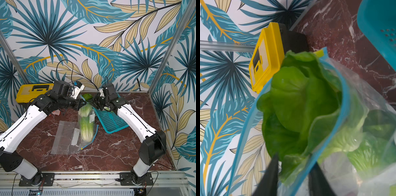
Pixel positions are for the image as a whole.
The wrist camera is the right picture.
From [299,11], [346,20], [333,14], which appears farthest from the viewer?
[299,11]

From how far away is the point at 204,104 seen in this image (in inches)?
21.05

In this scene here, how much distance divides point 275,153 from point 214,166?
0.663 m

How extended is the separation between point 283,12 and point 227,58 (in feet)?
1.307

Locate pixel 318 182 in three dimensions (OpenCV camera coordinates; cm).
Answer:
(1.2, 4.6, 6.6)

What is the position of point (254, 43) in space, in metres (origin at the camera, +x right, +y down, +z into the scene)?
(-0.268, -0.309, 0.650)

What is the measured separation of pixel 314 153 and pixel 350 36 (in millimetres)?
339

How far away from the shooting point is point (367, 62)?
29.1cm

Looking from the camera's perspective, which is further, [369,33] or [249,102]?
[249,102]

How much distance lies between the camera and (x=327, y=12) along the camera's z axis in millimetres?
365

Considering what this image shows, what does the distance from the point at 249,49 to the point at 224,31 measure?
0.169m

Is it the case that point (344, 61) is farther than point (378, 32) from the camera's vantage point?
Yes

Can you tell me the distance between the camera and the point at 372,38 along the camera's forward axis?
0.601 feet

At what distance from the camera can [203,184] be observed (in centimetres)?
51.0

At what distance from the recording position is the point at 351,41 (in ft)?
1.033

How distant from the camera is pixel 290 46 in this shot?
384mm

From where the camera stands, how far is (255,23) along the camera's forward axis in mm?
495
